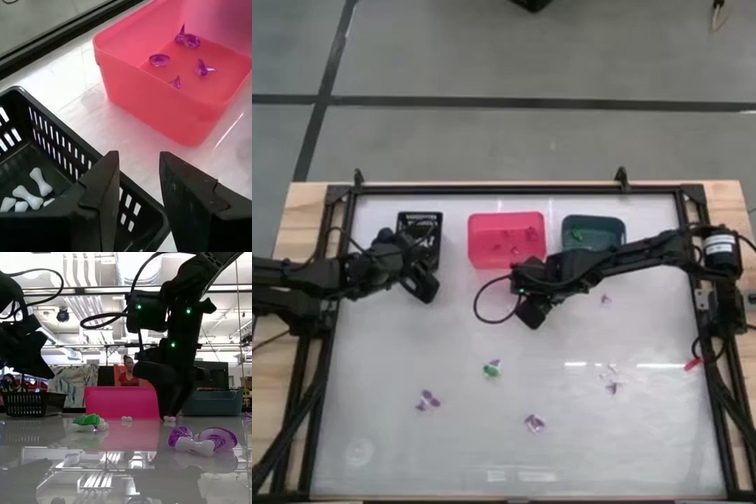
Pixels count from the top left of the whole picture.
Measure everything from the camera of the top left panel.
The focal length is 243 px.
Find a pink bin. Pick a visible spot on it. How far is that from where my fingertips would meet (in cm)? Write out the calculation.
Where the fingertips would meet: pixel (140, 162), depth ~ 11.0 cm
Pink bin: pixel (198, 51), depth ~ 30.2 cm
Ahead = object depth - fingertip depth = 30.2 - 11.0 = 19.2 cm
Right of the fingertips ~ 9.0 cm
Down from the fingertips ~ -10.5 cm
Straight-line distance = sqrt(ahead**2 + right**2 + down**2) = sqrt(19.2**2 + 9.0**2 + (-10.5)**2) = 23.7 cm
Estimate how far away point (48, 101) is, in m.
0.26
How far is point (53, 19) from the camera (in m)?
2.02
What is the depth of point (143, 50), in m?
0.28
